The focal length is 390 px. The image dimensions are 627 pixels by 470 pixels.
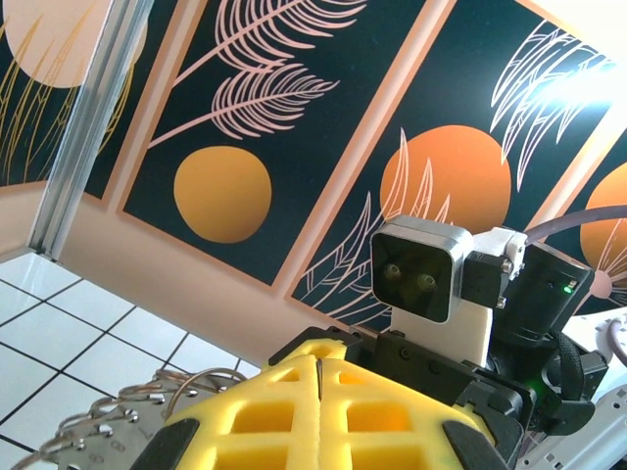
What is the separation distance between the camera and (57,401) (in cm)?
43.8

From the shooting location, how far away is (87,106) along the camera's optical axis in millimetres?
638

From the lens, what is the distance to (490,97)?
635mm

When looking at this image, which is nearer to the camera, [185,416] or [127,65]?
[185,416]

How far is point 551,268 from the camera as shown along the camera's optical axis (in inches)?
8.97

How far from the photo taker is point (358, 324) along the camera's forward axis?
750 mm

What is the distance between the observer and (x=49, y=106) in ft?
1.89

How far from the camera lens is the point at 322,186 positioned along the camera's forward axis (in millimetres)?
685

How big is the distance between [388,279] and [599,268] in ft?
2.35

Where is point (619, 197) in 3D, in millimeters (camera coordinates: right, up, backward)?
(538, 70, -669)

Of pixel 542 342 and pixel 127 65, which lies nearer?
pixel 542 342

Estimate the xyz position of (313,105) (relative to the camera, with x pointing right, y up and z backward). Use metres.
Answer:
(0.002, 0.222, -0.650)

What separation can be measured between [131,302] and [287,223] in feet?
0.99

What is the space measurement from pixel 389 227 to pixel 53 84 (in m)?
0.60

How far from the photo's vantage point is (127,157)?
68.5 cm

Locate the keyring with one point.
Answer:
(104, 419)

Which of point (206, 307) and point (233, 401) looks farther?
point (206, 307)

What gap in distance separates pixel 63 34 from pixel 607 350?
0.73 meters
